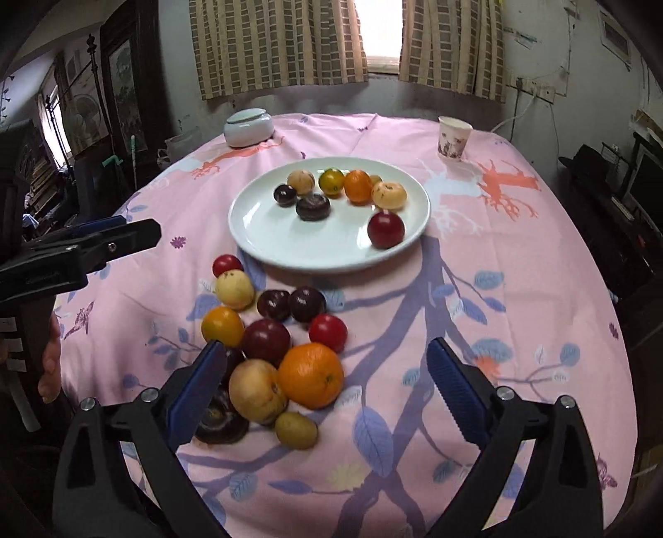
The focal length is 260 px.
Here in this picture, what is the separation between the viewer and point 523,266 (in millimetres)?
243

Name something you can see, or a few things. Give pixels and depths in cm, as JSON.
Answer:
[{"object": "pale lidded jar", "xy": [249, 127], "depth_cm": 55.1}, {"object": "paper cup", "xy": [454, 139], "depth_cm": 41.0}, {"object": "red plum", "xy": [385, 230], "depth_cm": 25.6}, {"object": "white plate", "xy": [265, 232], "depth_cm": 31.4}]

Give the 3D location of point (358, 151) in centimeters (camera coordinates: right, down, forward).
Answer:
(6.4, -25.4, 49.7)

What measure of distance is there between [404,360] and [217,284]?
0.181 m

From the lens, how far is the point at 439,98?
2.922 feet

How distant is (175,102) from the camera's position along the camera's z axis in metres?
1.193

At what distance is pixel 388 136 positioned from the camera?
54.8 cm

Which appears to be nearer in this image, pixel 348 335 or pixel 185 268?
pixel 348 335

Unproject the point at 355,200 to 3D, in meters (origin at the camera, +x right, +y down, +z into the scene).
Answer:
(0.036, -0.094, 0.331)

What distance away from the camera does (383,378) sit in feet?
0.611

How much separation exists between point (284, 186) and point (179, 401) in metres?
0.319

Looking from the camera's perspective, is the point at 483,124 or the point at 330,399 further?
the point at 483,124

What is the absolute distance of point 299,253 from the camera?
0.283 meters

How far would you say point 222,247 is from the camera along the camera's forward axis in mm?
308

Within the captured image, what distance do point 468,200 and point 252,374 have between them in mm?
368

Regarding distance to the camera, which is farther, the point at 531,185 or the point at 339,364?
the point at 531,185

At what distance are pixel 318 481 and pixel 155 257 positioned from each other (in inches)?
13.51

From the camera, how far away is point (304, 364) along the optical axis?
159 mm
